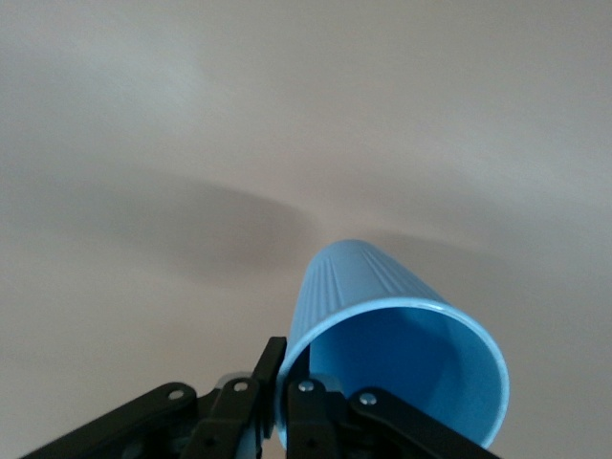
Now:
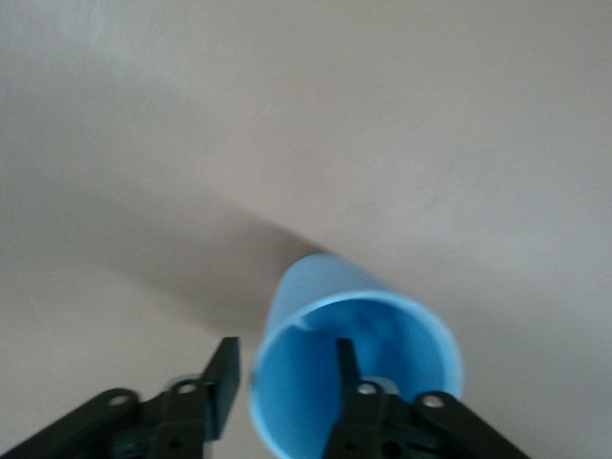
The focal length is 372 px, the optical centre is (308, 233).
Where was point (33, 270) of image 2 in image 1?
hidden
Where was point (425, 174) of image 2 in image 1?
out of view
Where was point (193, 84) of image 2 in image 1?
[495, 303]
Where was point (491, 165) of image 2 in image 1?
out of view
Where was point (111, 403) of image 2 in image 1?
on the gripper
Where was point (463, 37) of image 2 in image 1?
out of view
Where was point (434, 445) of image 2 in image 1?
on the gripper
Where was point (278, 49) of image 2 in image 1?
[548, 270]
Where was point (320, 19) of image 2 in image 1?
[575, 246]
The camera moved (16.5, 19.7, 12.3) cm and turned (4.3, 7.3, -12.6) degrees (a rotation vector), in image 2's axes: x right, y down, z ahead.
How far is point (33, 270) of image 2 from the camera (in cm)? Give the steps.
In image 1: hidden, so can't triangulate
Depth by eye ≈ 22.0 cm
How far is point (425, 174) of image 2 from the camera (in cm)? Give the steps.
In image 1: out of view, so can't triangulate
Depth by eye ≈ 22.8 cm
